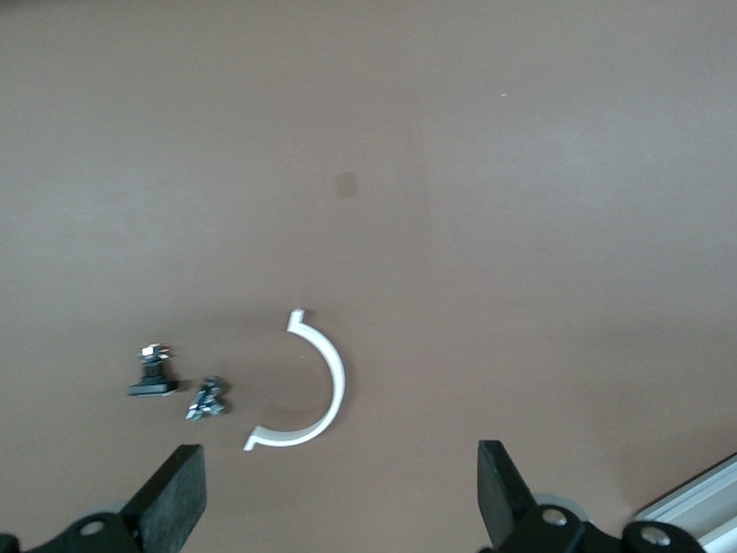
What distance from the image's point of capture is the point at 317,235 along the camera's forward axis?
1.902 ft

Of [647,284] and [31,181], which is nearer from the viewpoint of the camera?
[647,284]

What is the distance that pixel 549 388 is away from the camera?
22.79 inches

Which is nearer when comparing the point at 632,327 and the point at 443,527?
the point at 632,327

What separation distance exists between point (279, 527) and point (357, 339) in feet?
0.93

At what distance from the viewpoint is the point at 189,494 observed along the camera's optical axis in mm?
139

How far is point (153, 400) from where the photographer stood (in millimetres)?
618

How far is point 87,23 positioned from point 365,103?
0.36m

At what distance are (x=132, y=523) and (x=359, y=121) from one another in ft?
1.69

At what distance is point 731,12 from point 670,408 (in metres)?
0.47

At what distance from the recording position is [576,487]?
0.59 metres

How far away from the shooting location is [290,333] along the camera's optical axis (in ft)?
1.95

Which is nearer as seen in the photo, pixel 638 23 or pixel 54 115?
pixel 638 23

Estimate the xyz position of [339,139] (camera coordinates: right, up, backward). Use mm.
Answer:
(-35, 167, -566)

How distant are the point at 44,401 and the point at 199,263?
0.29m

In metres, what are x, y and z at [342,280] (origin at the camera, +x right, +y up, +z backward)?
(-0.032, -0.005, -0.583)

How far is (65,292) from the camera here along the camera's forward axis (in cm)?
61.2

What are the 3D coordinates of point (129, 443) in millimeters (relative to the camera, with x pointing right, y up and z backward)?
(-324, -226, -627)

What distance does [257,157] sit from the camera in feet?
1.89

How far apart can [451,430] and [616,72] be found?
1.564 feet

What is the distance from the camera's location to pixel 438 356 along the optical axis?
58.5 centimetres
